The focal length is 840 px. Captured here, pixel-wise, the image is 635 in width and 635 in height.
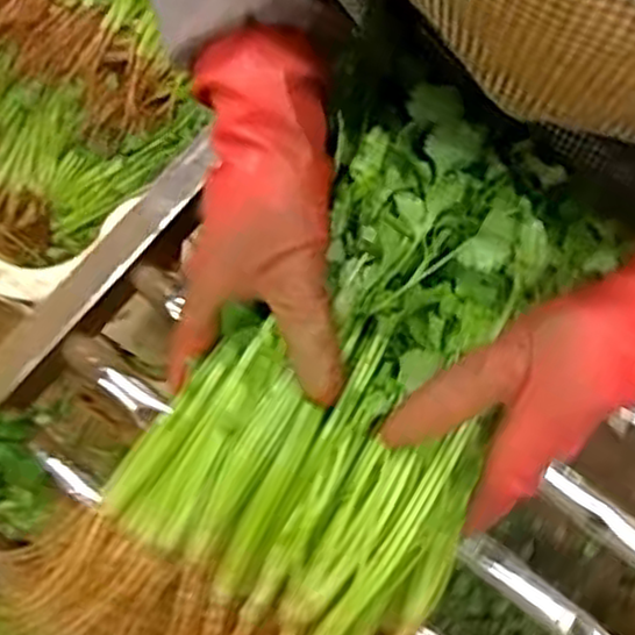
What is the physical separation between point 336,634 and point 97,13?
0.787 metres

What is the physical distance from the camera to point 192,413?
39.2 centimetres

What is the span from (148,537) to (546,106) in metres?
0.252

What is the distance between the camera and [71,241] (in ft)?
2.936

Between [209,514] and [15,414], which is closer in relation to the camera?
[209,514]

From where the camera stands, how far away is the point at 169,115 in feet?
3.010

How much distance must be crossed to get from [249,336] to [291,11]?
0.468ft

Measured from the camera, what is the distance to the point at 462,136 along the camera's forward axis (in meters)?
0.401

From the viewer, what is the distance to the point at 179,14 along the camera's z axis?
367 mm

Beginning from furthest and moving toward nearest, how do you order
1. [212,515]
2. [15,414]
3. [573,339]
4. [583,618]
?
[15,414], [583,618], [212,515], [573,339]

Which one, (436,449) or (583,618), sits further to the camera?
(583,618)

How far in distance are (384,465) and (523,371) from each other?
0.246 feet

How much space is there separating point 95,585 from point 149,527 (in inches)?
1.57

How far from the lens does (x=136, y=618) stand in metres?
0.376

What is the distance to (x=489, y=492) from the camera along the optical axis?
1.208 ft

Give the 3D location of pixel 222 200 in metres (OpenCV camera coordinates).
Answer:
(-0.042, -0.052, 0.380)

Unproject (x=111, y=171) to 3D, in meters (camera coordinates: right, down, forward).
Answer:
(-0.217, -0.153, 0.911)

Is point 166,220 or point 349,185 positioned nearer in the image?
point 349,185

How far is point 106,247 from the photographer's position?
52.3cm

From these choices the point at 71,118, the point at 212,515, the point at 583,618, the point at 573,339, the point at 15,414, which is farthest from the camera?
the point at 71,118

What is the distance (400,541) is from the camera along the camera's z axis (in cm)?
35.4

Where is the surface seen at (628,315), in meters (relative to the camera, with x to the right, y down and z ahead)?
(0.127, -0.001, 0.333)

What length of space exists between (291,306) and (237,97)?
93mm
